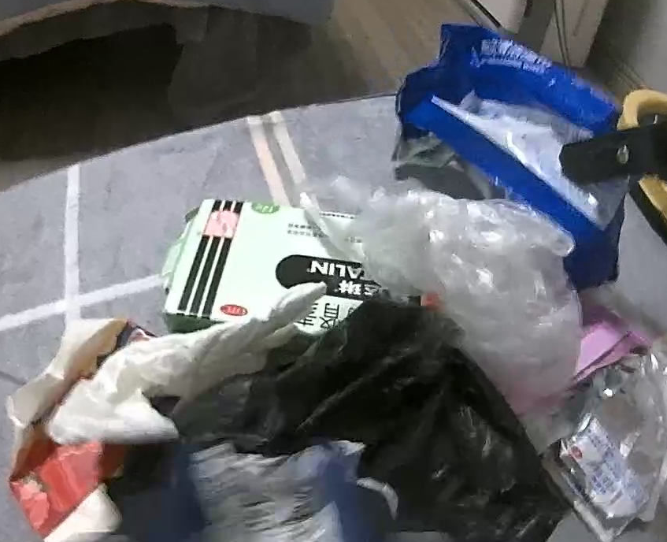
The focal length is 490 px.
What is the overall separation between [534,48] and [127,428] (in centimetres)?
111.4

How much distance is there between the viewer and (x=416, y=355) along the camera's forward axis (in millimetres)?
150

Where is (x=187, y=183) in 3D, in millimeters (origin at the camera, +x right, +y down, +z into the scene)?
(-82, -51, 265)

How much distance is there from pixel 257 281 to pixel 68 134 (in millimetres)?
609

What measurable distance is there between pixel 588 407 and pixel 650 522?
0.071 meters

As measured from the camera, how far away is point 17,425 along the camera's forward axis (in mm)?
144

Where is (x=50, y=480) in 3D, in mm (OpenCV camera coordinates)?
(-104, 76, 145)

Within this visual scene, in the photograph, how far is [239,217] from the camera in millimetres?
231

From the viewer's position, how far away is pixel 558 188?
196 millimetres

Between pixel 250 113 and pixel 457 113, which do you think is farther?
pixel 250 113

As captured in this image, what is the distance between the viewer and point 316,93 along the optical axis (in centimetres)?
74.3

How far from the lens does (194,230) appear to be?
22.4 centimetres

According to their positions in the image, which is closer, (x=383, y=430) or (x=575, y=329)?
(x=383, y=430)

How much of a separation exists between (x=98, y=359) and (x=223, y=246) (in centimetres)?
7.8

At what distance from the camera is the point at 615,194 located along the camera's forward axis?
0.601 feet

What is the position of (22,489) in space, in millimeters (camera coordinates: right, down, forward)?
(-117, 81, 142)

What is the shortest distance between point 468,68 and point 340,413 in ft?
0.623

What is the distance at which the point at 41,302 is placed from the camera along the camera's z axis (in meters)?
0.210

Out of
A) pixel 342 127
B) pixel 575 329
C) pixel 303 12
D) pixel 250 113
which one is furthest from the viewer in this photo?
pixel 250 113

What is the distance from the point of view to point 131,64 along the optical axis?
776mm

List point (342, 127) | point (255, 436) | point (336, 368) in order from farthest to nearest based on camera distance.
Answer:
point (342, 127) → point (336, 368) → point (255, 436)

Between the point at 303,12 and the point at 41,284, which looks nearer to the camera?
the point at 41,284

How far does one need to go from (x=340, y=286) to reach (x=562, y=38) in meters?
1.029
